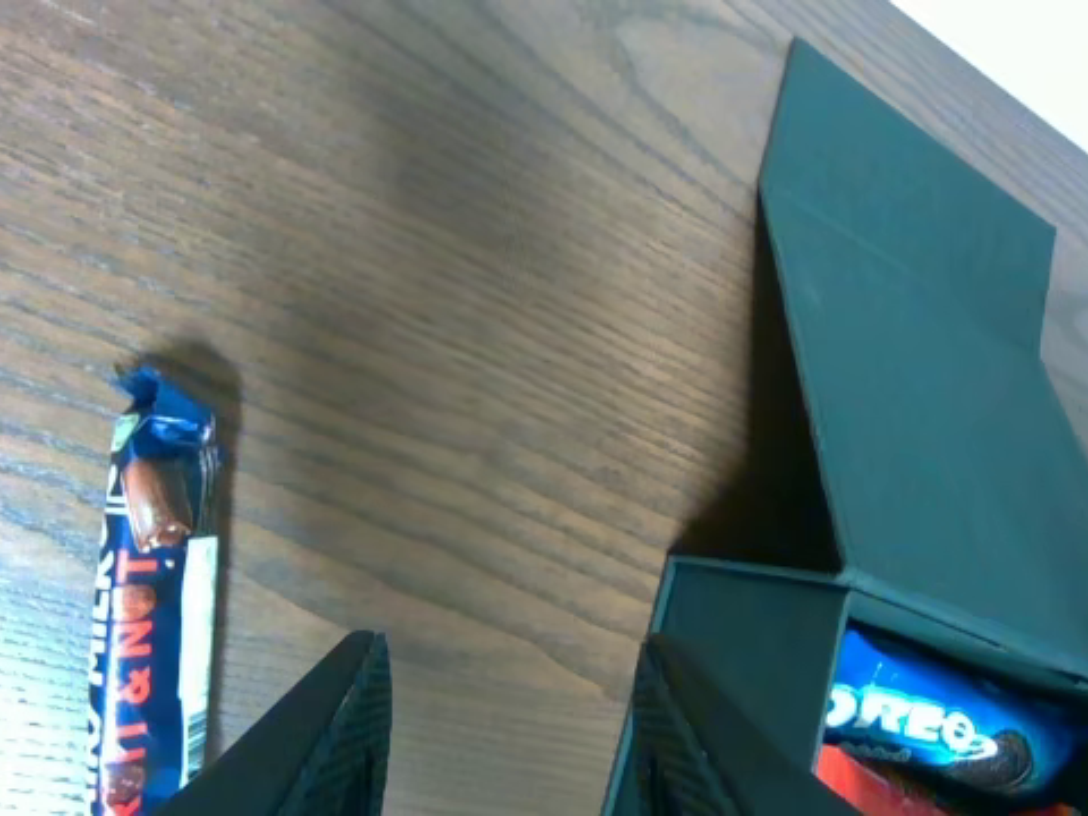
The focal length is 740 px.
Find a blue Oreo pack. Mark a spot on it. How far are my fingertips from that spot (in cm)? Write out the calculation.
Where the fingertips would meet: at (498, 670), depth ≈ 9.5 cm
Blue Oreo pack: at (916, 715), depth ≈ 26.5 cm
Forward = object depth − fingertip depth = 26.5 − 9.5 = 17.0 cm
Right of the fingertips ≈ 15.0 cm
Down from the fingertips ≈ 7.7 cm
Distance = √(forward² + right² + down²) = √(17.0² + 15.0² + 7.7²) = 23.9 cm
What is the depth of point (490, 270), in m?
0.260
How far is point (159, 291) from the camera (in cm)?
21.4
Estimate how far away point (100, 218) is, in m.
0.210
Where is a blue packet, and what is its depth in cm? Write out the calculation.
Pixel: (150, 644)
Opposite edges: (95, 589), (213, 597)
Span in the image = √((213 − 95)² + (597 − 589)²) = 118 px
Physical span ≈ 2.8 cm
Distance from the camera = focal length × physical span / span in the image = 740 × 2.8 / 118 = 17.6 cm
